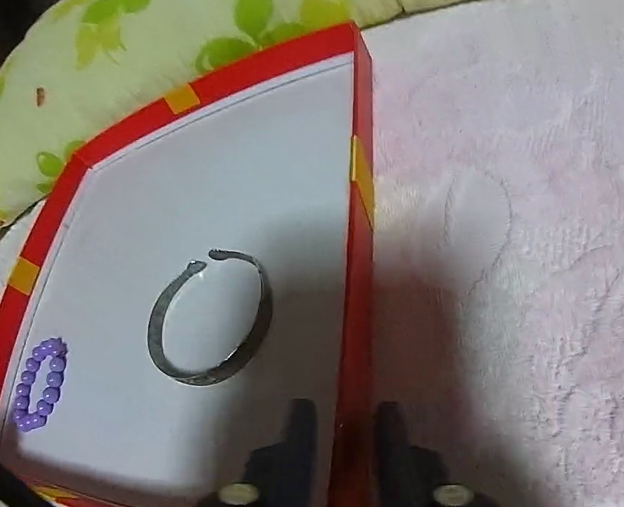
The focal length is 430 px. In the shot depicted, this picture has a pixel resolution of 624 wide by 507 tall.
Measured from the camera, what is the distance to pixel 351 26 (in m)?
0.24

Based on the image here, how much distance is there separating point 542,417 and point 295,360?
9.0 centimetres

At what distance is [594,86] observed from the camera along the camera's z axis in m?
0.18

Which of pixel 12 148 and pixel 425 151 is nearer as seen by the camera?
pixel 425 151

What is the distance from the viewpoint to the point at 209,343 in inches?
7.06

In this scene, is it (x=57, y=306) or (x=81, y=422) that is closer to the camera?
(x=81, y=422)

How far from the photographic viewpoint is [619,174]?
0.489ft

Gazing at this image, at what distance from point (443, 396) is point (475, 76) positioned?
17.4 cm

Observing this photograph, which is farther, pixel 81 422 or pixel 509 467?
pixel 81 422

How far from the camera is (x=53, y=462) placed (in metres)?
0.19

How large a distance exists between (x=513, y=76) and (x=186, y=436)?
239 millimetres

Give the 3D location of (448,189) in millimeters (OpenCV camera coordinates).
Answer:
(58, -28, 179)

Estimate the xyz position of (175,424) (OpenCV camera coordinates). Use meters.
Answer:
(-0.059, 0.071, 0.165)

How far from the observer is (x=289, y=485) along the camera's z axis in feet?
0.26

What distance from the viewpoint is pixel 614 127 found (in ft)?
0.53

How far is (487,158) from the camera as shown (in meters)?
0.18

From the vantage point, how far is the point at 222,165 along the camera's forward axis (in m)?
0.25

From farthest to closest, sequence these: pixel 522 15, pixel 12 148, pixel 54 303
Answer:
pixel 12 148, pixel 54 303, pixel 522 15

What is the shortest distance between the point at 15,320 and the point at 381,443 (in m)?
0.29

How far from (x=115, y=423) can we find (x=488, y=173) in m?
0.21

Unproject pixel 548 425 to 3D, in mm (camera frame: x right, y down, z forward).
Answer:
(74, 53, 113)

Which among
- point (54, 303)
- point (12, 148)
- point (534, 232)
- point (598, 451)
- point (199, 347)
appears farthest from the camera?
point (12, 148)

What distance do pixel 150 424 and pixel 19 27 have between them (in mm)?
1041
